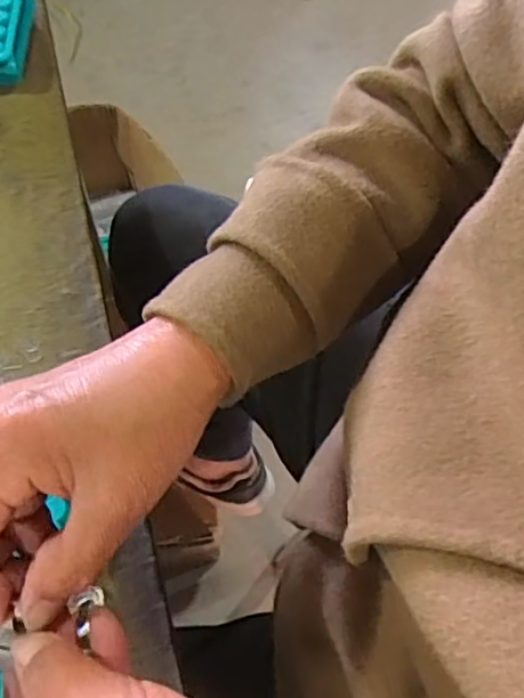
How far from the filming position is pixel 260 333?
0.879ft

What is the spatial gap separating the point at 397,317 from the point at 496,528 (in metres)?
0.097

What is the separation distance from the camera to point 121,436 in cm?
23.8

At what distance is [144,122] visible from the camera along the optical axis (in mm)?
1394

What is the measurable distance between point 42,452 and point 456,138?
0.224 meters

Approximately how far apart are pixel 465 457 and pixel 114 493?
0.397ft

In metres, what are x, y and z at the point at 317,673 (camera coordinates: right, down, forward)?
(0.031, 0.186, 0.396)

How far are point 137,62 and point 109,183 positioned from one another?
51.1 cm

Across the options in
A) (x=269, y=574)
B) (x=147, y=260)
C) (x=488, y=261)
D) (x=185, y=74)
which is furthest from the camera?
(x=185, y=74)

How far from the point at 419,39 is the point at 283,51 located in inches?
53.69

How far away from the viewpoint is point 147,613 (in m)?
0.312

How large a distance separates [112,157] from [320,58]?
2.499ft

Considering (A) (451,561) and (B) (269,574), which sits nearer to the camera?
(A) (451,561)

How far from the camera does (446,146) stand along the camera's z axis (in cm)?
30.8

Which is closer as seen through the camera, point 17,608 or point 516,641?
point 516,641

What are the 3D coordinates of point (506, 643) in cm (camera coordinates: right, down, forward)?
(6.2, 7.5, 18.1)

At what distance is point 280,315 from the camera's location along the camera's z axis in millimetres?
273

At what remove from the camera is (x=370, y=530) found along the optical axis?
22.1 centimetres

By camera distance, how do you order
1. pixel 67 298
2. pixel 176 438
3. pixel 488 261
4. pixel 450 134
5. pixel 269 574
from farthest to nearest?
pixel 269 574
pixel 67 298
pixel 450 134
pixel 176 438
pixel 488 261

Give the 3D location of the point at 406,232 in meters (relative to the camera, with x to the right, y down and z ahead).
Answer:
(0.065, -0.054, 0.304)

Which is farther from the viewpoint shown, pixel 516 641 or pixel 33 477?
pixel 33 477

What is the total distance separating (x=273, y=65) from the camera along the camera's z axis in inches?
61.24

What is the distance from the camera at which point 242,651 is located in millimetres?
509
